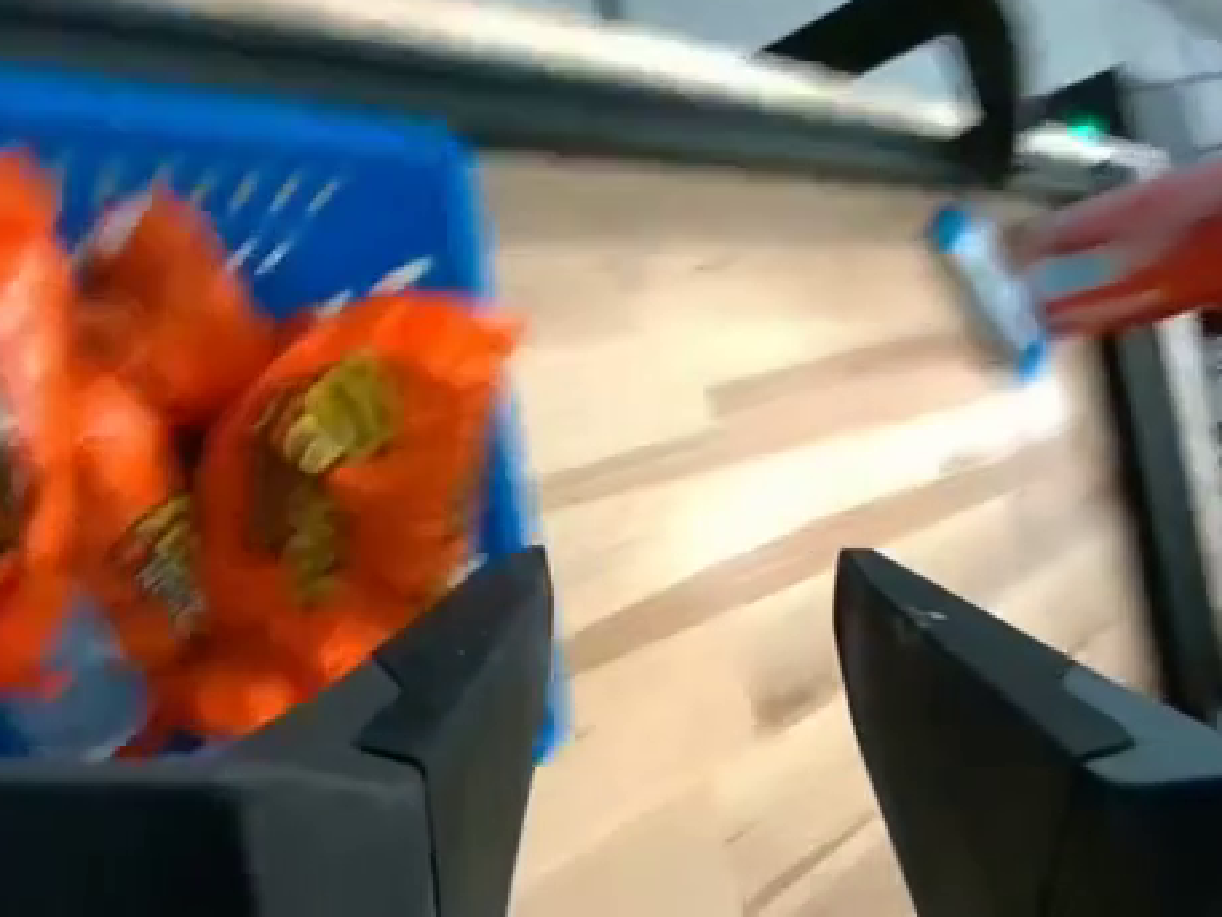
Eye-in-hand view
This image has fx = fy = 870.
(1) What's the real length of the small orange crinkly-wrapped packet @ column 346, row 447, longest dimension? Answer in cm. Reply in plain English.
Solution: I'd put the small orange crinkly-wrapped packet @ column 346, row 447 at 6 centimeters.
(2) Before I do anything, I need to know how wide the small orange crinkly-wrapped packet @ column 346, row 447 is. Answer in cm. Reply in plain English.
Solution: Around 4 centimeters, I'd say.
